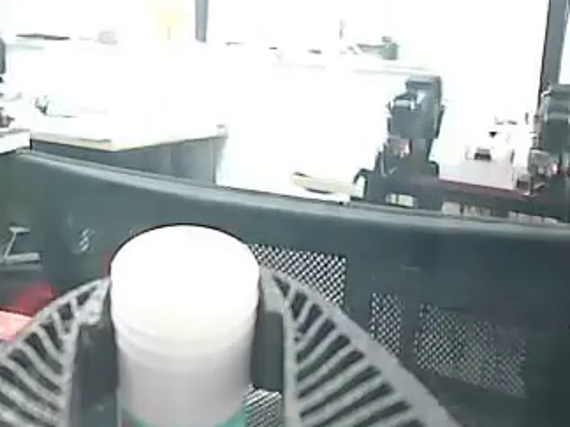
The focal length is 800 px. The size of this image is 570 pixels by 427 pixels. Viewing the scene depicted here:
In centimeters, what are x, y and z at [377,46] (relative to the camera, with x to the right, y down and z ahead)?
(25.3, -45.9, 218.2)

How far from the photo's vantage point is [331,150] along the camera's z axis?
7.522 feet

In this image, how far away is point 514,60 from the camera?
199.9cm

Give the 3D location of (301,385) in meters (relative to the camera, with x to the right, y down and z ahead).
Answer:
(0.002, 0.021, 0.100)

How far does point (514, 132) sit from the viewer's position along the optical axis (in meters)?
1.65

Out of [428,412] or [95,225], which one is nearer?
[428,412]

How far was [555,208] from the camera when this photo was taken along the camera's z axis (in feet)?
3.92

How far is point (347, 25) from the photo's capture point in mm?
2223

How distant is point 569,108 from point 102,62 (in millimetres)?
1872

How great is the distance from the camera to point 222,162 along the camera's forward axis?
8.198 feet

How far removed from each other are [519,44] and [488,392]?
158.4 cm

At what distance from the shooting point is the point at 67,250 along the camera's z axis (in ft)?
2.03

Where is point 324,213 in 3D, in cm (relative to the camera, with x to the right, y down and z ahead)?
(2.7, 0.0, 54.2)

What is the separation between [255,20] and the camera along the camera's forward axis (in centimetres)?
237.6

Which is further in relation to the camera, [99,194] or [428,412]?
[99,194]

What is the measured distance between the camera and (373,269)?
21.52 inches

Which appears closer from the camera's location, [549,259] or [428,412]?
[428,412]

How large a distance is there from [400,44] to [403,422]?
2.13m

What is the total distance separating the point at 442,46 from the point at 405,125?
87.2cm

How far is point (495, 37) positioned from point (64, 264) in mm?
1631

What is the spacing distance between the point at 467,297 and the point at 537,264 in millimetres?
53
